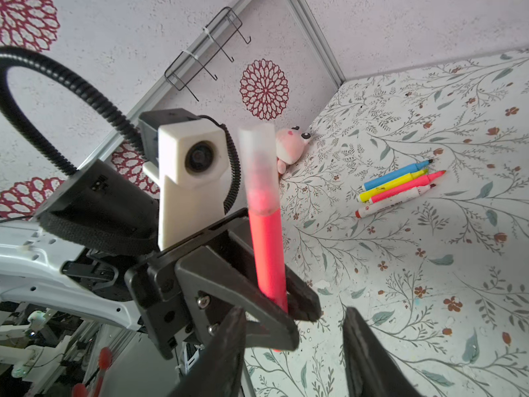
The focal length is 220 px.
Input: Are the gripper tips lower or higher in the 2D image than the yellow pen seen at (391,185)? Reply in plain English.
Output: In the 2D image, the gripper tips appear lower than the yellow pen seen at (391,185).
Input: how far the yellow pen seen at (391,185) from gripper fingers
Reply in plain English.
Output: The separation between the fingertips and the yellow pen seen at (391,185) measures 345 mm.
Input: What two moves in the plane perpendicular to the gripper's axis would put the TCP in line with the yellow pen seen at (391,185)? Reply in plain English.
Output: In the gripper frame, pointing the fingers straight at the yellow pen seen at (391,185) calls for a shift of 173 mm to the right and 76 mm down.
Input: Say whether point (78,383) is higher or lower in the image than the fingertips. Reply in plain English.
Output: Point (78,383) is lower in the image.
